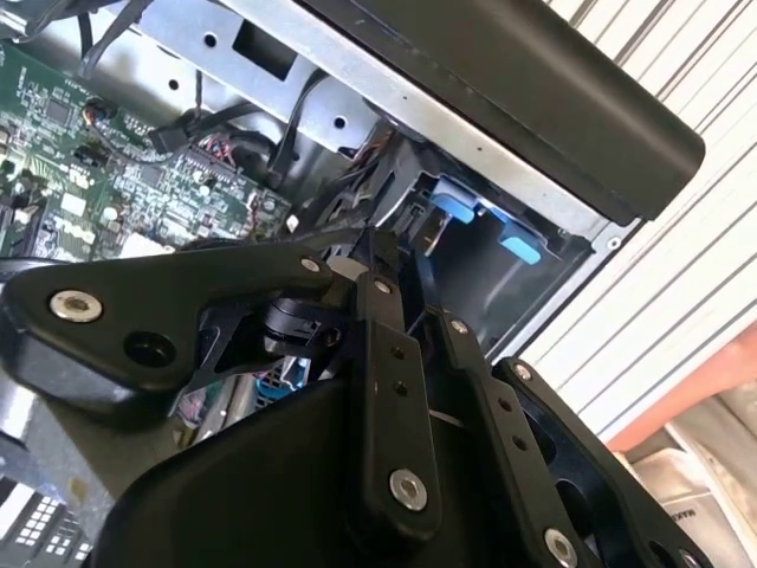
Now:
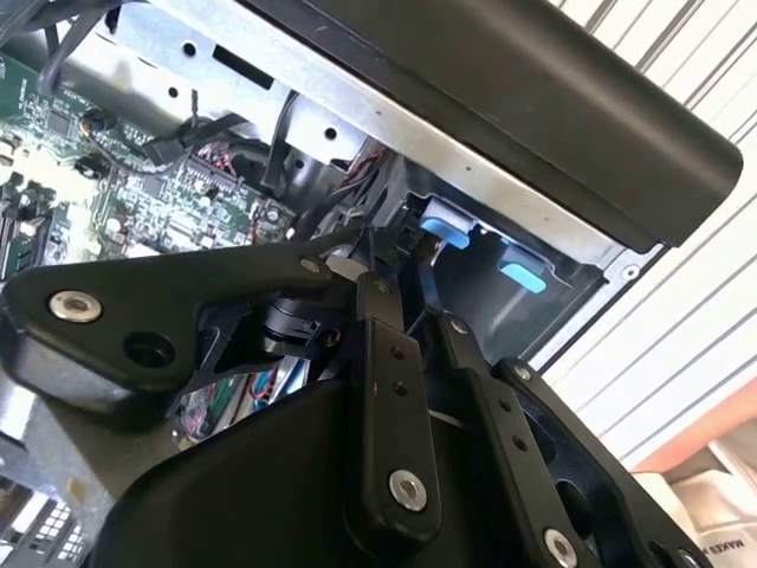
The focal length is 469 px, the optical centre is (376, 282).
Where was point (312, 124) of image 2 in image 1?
[322, 115]
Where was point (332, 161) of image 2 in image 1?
[340, 149]
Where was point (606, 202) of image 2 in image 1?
[594, 181]
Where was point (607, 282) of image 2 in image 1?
[594, 252]
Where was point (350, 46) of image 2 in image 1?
[384, 39]
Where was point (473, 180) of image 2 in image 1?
[483, 160]
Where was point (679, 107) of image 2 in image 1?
[653, 100]
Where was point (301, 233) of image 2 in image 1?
[305, 221]
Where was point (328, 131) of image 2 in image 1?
[337, 121]
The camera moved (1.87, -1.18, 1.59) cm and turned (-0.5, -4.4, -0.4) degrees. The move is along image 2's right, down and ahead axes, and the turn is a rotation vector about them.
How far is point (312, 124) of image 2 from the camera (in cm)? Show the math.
Match in image 1: (322, 115)
Lens distortion: small
With the camera's turn undone = (322, 115) rotated by (0.5, 4.4, 0.4) degrees = (359, 111)
Disparity in x = 359 - 312 = 47 px
Pixels from centre = 359 - 376 = -17 px
Depth = (focal length · move right - pixels from centre · move ahead) / disparity = (469 · 1.87 - (-17) · 1.59) / 47 = (877.03 - (-27.03)) / 47 = 904.06 / 47 = 19.2 cm
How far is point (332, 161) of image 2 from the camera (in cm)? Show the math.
Match in image 1: (340, 149)
Lens distortion: small
With the camera's turn undone = (340, 149) rotated by (0.5, 4.4, 0.4) degrees = (377, 145)
Disparity in x = 377 - 332 = 45 px
Pixels from centre = 377 - 376 = 1 px
Depth = (focal length · move right - pixels from centre · move ahead) / disparity = (469 · 1.87 - 1 · 1.59) / 45 = (877.03 - 1.59) / 45 = 875.44 / 45 = 19.5 cm
